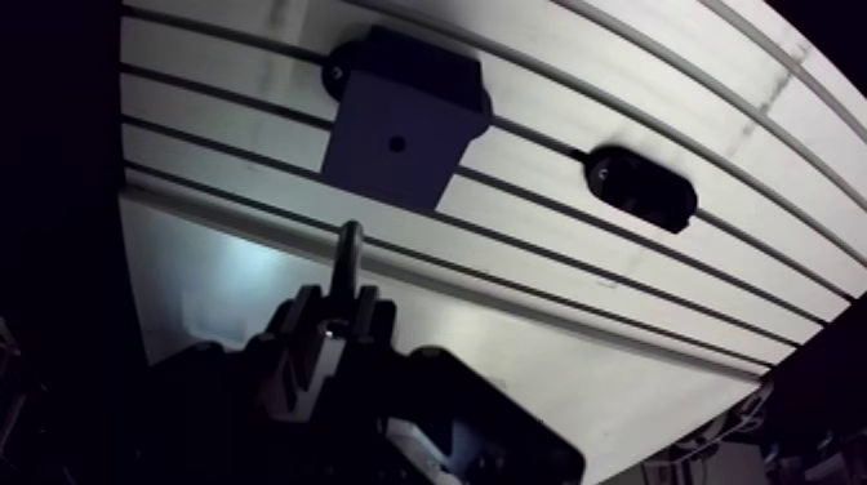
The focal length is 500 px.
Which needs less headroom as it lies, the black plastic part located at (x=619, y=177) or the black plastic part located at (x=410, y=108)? the black plastic part located at (x=619, y=177)
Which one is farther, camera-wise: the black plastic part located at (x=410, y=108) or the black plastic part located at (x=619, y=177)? the black plastic part located at (x=619, y=177)
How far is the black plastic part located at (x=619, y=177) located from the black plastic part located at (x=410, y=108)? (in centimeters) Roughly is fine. 18 cm
